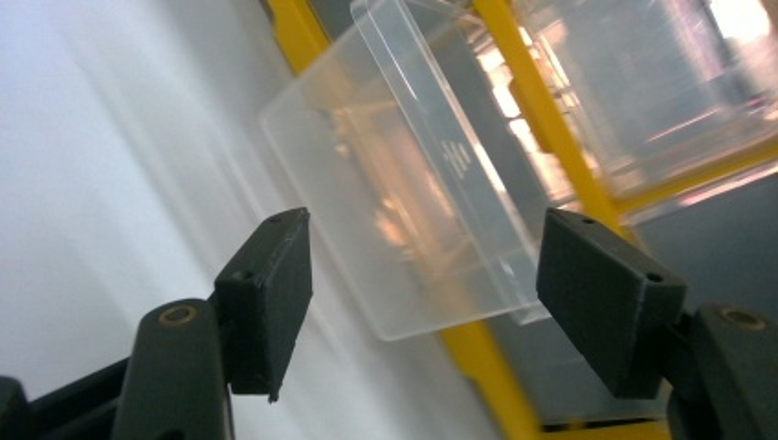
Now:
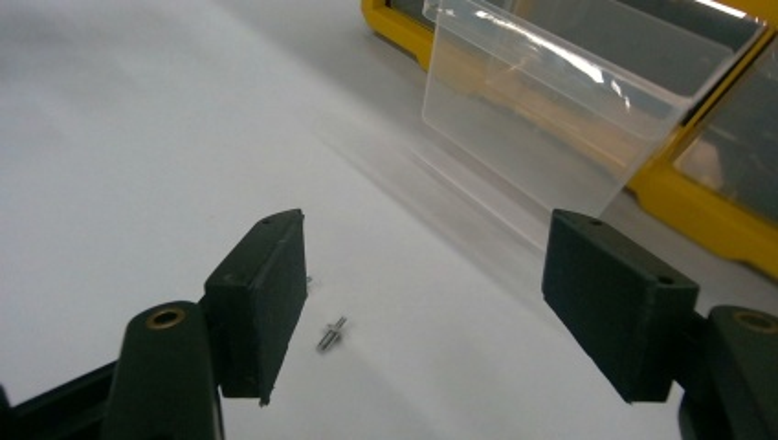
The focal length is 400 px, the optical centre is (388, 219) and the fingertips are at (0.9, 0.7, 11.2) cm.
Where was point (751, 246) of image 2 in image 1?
[483, 367]
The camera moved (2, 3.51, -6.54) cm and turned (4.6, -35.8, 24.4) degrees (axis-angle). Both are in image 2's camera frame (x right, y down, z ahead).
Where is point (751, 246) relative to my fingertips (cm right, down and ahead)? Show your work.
In image 1: (483, 367)
Lens distortion: small
With the camera's turn undone = (483, 367) rotated by (-4.6, 35.8, -24.4) degrees = (975, 341)
Shift in x = 975 - 751 = 224 px
Pixels from centre = 975 - 388 = 587 px
Depth = (focal length · move right - pixels from centre · move ahead) / shift = (400 · 2 - 587 · (-6.54)) / 224 = (800 - (-3838.98)) / 224 = 4638.98 / 224 = 20.7 cm
Right of the camera ≈ 19.0 cm
Down from the camera ≈ 1.4 cm
From the fingertips = (right, down, depth) - fingertips = (19.0, 1.4, 20.7) - (0.9, 0.7, 11.2) = (18.1, 0.7, 9.5) cm
Would the fingertips close on that exact spot? no
